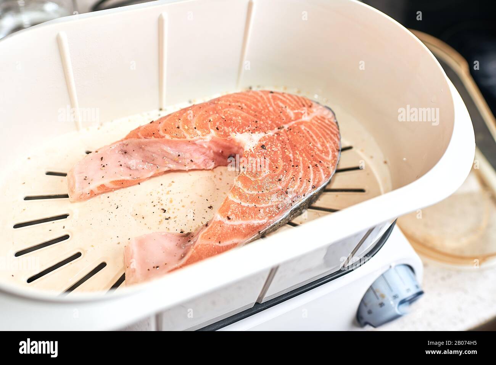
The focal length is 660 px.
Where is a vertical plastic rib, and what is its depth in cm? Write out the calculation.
Position in the image: (69, 75)
Edge pixels: (60, 31), (79, 130)
Size in pixels = √((79 − 60)² + (130 − 31)²) = 101 px
Real size ≈ 6.2 cm
Distance = focal length × real size / size in pixels = 660 × 6.2 / 101 = 40.5 cm
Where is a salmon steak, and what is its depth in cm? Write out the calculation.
Position in the image: (212, 140)
Edge pixels: (71, 200), (339, 134)
Size in pixels = √((339 − 71)² + (200 − 134)²) = 276 px
Real size ≈ 17.5 cm
Distance = focal length × real size / size in pixels = 660 × 17.5 / 276 = 41.8 cm
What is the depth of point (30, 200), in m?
0.410
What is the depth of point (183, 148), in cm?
42.7
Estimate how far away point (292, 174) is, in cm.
41.4
